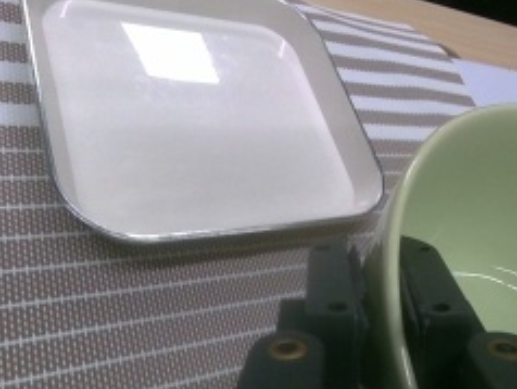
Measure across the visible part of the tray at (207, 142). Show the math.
True size ≈ 15.1 cm
Edges: (41, 119), (342, 87)
Size in pixels = √((342 - 41)² + (119 - 87)²) = 303 px
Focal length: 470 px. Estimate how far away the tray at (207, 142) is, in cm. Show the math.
Distance = focal length × true size / size in pixels = 470 × 15.1 / 303 = 23.4 cm
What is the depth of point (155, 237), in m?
0.17
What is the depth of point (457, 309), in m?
0.08
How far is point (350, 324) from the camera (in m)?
0.08
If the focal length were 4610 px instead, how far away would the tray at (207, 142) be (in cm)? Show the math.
Distance = focal length × true size / size in pixels = 4610 × 15.1 / 303 = 229.7 cm
